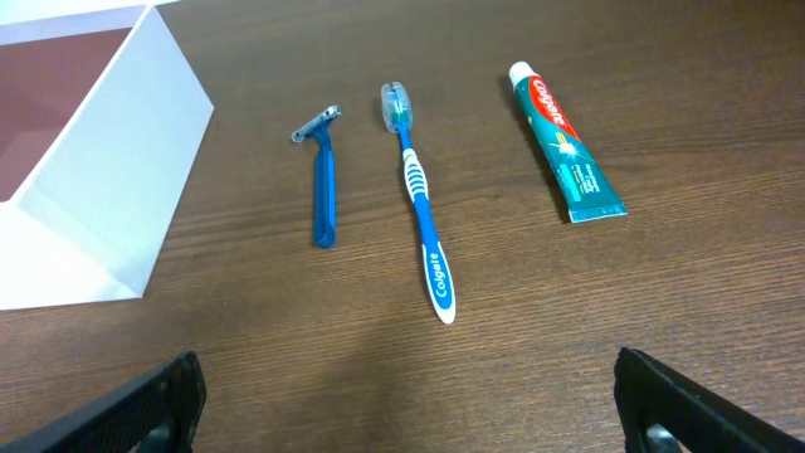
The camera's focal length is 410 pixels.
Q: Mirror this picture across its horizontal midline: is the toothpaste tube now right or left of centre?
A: Right.
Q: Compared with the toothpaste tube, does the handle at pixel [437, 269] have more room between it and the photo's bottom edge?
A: No.
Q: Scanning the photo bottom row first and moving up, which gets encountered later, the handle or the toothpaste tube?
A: The toothpaste tube.
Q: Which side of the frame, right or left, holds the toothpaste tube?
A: Right.
